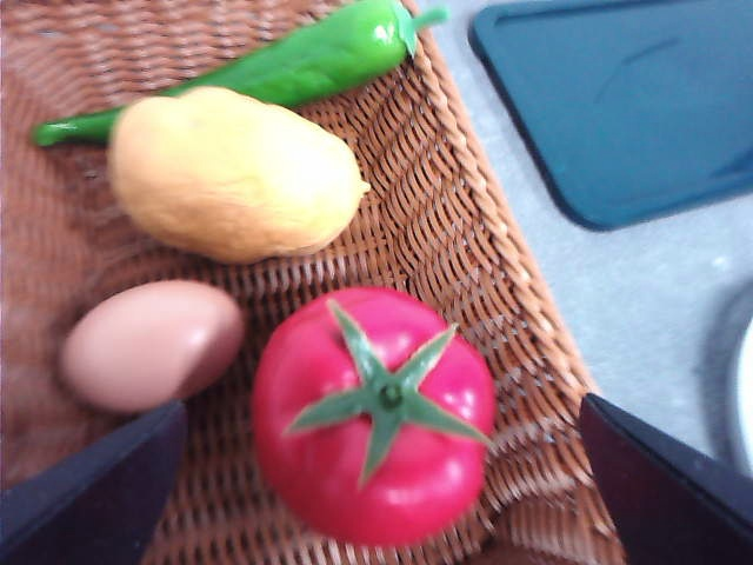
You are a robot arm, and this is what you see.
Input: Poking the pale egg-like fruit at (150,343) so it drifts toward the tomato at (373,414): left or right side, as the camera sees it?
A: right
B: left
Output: B
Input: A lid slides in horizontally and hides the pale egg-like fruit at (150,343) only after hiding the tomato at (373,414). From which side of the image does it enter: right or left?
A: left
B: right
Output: B
